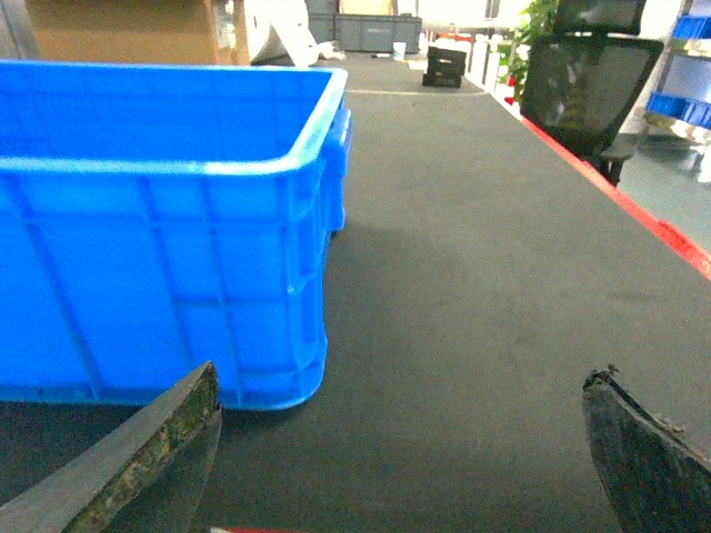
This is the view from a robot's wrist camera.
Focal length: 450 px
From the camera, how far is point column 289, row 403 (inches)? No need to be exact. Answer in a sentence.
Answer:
The photo places point column 289, row 403 at a depth of 11 inches.
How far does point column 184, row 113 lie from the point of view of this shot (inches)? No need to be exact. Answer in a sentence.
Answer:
The range from the camera to point column 184, row 113 is 20 inches.
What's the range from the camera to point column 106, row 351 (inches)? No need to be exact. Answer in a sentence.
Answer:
The z-distance from the camera to point column 106, row 351 is 11 inches.
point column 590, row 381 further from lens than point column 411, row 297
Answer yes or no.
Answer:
No
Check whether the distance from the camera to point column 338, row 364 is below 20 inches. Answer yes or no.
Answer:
Yes
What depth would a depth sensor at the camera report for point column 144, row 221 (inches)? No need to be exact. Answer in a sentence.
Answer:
The camera is separated from point column 144, row 221 by 9 inches.
